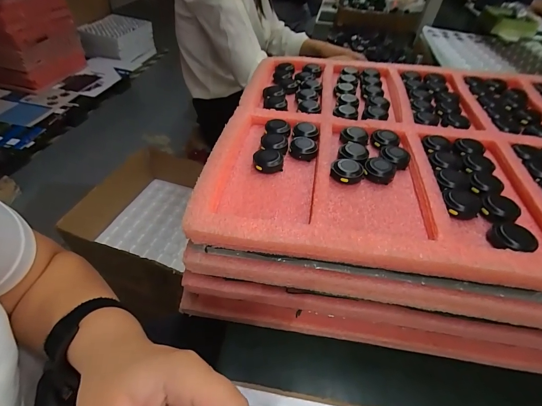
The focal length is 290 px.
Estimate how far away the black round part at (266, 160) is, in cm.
29.4
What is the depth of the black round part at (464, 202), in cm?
25.5
